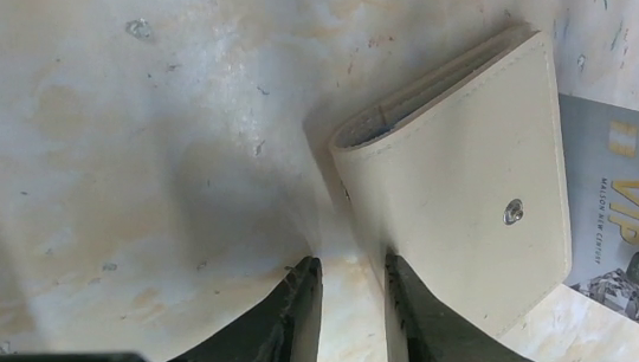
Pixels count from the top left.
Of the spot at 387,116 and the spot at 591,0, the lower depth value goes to the spot at 387,116.
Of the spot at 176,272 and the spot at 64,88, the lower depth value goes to the spot at 64,88.
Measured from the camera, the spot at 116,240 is 123 mm away.
